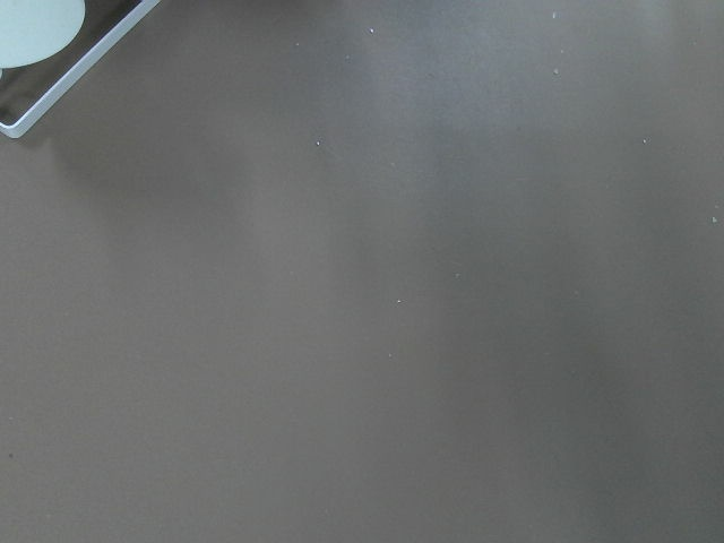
Along the camera's viewing axis, the spot at pixel (644,302) is 47.1 centimeters out.
The distance from the spot at pixel (130,417) to the spot at pixel (301,373) is 10.5 centimeters.
The spot at pixel (301,373) appears at a camera distance of 34.7 centimeters.
The depth at the spot at pixel (130,417) is 30.6 centimeters.
The real-world distance between the spot at pixel (644,302) and the spot at pixel (195,338) is approximately 38.4 centimeters.
The camera is separated from the spot at pixel (686,51) by 55.9 centimeters.
